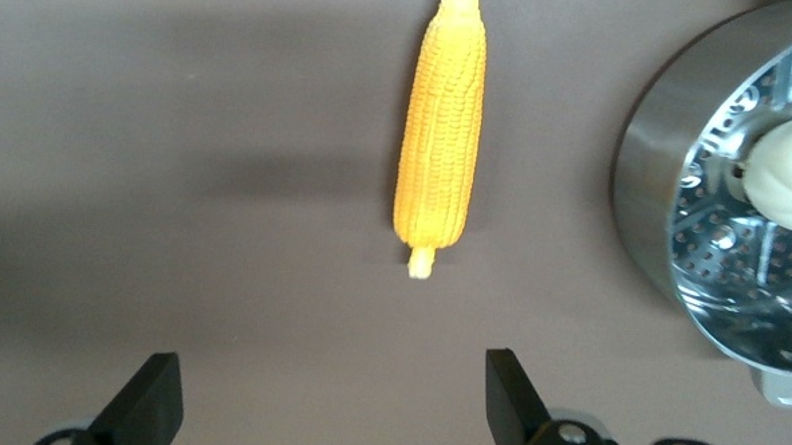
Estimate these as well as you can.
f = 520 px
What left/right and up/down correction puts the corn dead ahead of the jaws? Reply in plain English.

About 0.059m to the right and 0.077m up.

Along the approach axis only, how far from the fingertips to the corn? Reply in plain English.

Roughly 0.165m ahead of the tips.

